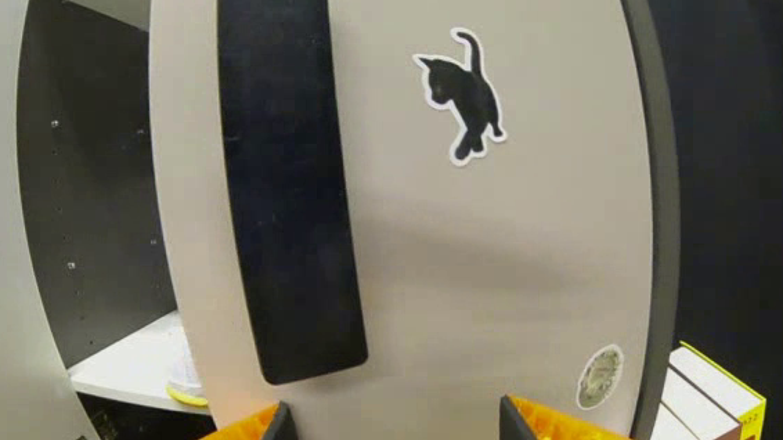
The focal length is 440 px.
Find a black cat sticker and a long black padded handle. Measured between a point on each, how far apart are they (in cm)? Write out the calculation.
Black cat sticker: at (462, 94), depth ≈ 15.8 cm
Long black padded handle: at (287, 148), depth ≈ 12.6 cm
Difference in the image plane ≈ 6.4 cm
Depth difference = 15.8 - 12.6 = 3.2 cm
Total distance = √(difference in the image plane² + depth difference²) = √(6.4² + 3.2²) = 7.2 cm
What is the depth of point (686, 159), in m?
0.654
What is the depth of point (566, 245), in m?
0.181
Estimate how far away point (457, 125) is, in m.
0.158
